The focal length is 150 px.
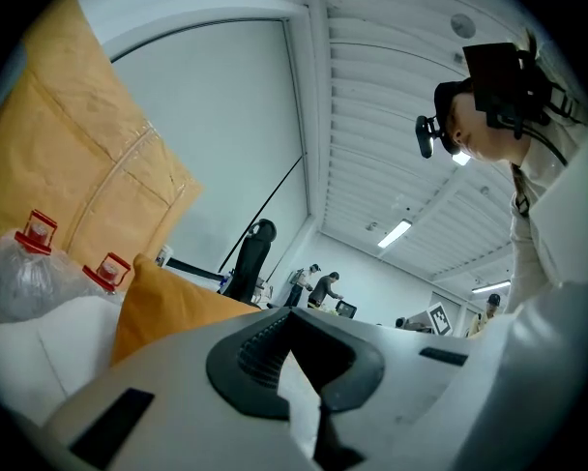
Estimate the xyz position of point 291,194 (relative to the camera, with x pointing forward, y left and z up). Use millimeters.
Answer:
(2373, 39, 675)

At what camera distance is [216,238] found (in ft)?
4.14

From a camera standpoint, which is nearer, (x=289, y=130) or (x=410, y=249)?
(x=289, y=130)

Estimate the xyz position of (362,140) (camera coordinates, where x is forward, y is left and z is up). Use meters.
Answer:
(1.766, -0.968, 1.342)

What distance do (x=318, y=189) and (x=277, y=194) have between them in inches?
45.56

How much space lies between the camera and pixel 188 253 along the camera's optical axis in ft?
3.35

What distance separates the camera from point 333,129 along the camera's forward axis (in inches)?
72.48

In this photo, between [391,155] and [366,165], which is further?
[366,165]

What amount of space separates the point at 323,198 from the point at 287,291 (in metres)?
2.50

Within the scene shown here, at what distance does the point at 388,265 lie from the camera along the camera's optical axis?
3.83 m

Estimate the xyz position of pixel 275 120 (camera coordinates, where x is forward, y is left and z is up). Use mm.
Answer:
(1273, 185, 1185)

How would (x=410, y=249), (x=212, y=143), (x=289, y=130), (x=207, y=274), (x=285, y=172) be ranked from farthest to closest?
(x=410, y=249)
(x=285, y=172)
(x=289, y=130)
(x=207, y=274)
(x=212, y=143)

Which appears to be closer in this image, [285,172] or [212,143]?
[212,143]

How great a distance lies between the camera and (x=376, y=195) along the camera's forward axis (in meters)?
2.46

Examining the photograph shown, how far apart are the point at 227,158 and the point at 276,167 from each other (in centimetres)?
73.8

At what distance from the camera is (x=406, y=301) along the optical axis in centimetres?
331.3

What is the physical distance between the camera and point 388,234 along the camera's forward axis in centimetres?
261.7

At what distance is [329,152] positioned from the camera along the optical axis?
2.21m

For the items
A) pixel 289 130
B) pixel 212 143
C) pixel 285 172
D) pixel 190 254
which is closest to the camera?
pixel 212 143

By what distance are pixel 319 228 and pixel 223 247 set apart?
3.34m

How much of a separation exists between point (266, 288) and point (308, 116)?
2.92 m

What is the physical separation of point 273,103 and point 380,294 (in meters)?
4.49

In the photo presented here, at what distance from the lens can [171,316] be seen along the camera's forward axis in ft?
0.57
